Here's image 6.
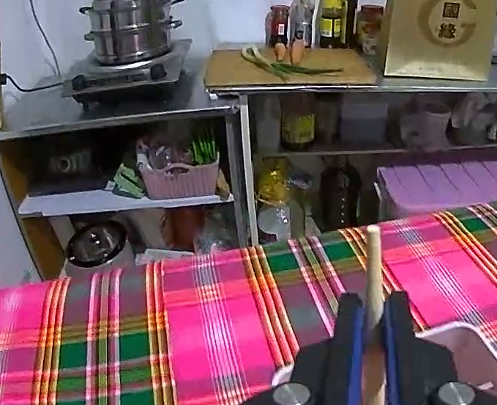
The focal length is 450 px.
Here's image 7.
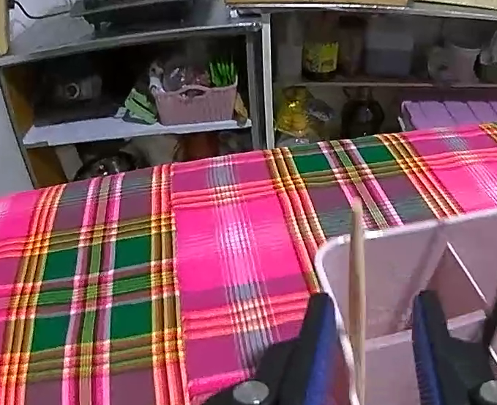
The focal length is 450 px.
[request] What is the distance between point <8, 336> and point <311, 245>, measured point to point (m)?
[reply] Approximately 0.29 metres.
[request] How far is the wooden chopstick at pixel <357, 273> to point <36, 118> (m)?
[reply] 1.32 metres or so.
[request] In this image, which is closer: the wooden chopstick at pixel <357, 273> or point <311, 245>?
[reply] The wooden chopstick at pixel <357, 273> is closer to the camera.
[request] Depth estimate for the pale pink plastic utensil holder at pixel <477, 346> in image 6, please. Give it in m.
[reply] Around 0.28 metres.
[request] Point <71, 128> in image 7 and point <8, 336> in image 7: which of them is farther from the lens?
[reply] That would be point <71, 128> in image 7.
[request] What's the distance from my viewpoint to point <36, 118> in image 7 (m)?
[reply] Looks like 1.24 metres.
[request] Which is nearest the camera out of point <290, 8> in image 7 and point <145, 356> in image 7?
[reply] Should be point <145, 356> in image 7.
